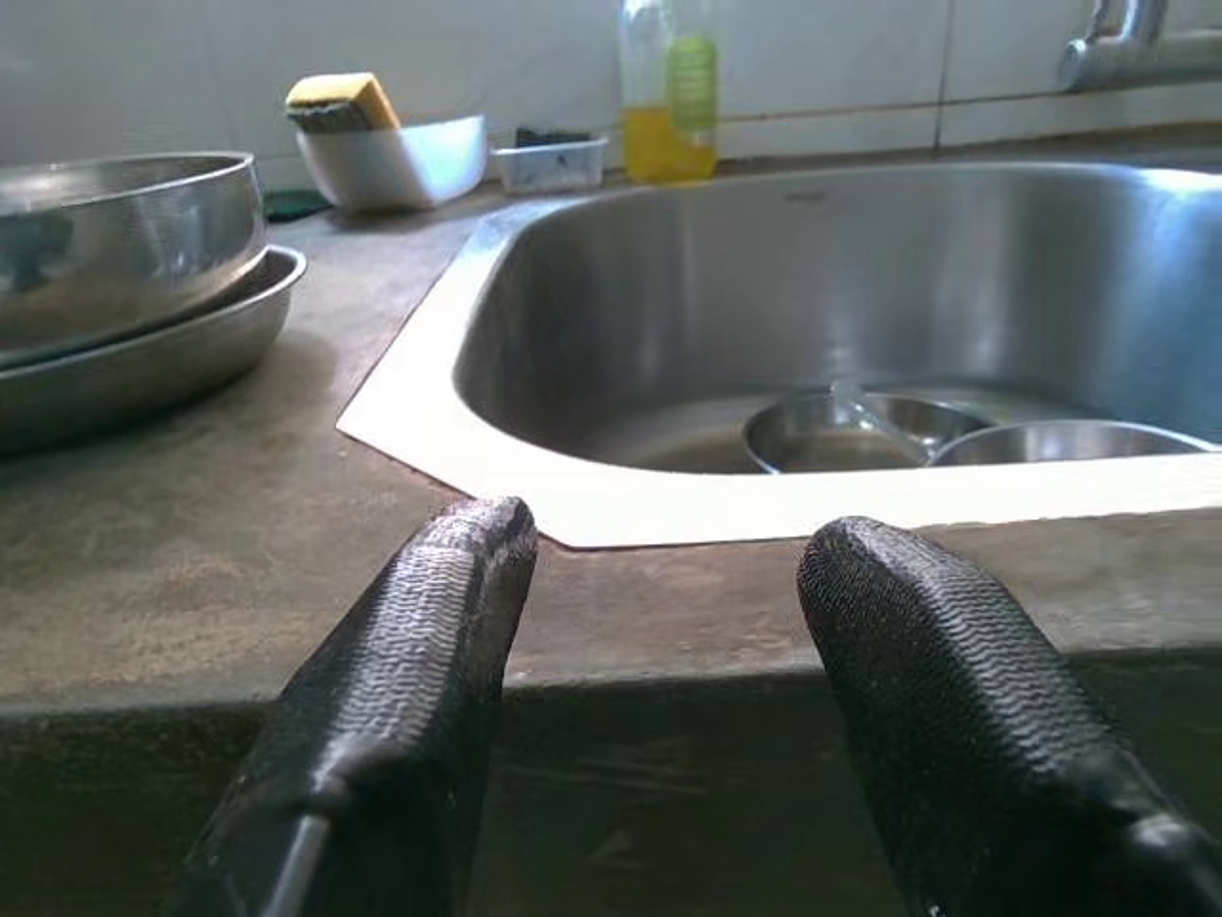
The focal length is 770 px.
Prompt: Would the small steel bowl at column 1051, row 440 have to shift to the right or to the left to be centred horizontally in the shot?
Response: left

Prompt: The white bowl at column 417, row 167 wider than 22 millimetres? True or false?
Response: true

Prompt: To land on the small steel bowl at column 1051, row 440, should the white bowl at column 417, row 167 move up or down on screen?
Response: down

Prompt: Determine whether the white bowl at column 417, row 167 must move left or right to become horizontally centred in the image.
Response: right

